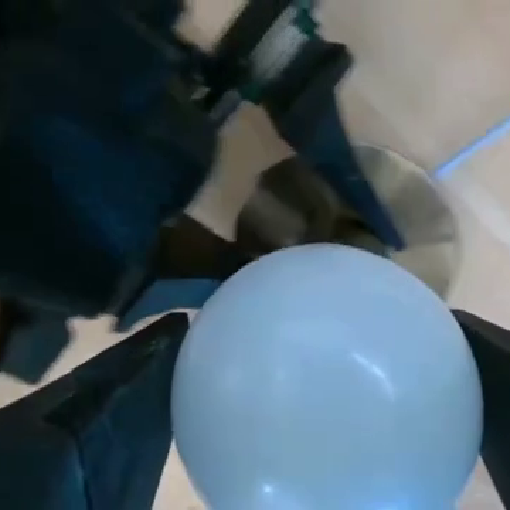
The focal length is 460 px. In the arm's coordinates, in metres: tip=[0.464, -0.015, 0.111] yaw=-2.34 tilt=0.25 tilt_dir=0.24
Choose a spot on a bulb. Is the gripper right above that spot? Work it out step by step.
Bulb: pixel (325, 377)
Going straight down, the gripper lands at: (324, 333)
Error right in the picture ≈ 0.004 m
Error up in the picture ≈ 0.006 m, ignoring height (the point only appears below the landing spot because of the viewpoint)
Picture right, in the arm's axes = (cos(yaw), sin(yaw)) = (cos(-2.34), sin(-2.34)) = (-0.696, -0.718)
Picture up, in the arm's axes = (-sin(yaw), cos(yaw)) = (0.718, -0.696)
Move = error right × picture right + error up × picture up = 0.004 × (-0.696, -0.718) + 0.006 × (0.718, -0.696) = (0.002, -0.007) m
Target = tip + move = (0.464, -0.015) + (0.002, -0.007) = (0.466, -0.022) m
Length of the move = √(0.002² + (-0.007)²) = 0.007 m
Lined up (within 0.02 m)? 0.007 < 0.02, so yes
